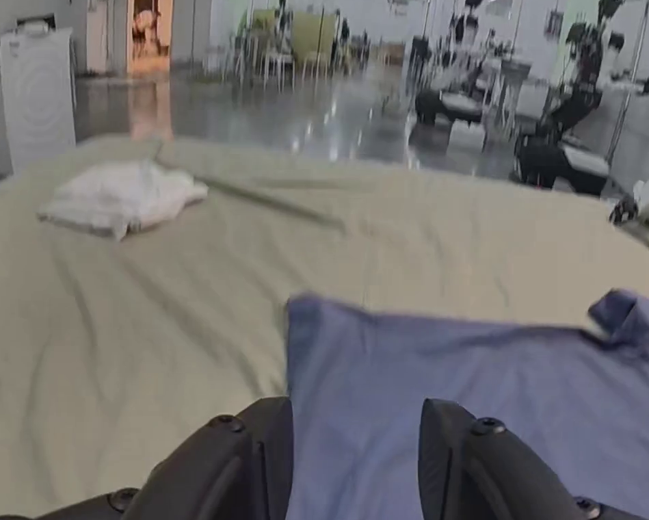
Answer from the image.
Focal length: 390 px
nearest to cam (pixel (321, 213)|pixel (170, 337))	pixel (170, 337)
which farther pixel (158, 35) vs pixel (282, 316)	pixel (158, 35)
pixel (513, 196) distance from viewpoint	34.9 in
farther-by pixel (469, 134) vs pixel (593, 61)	50.6 in
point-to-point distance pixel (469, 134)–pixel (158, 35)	230.8 in
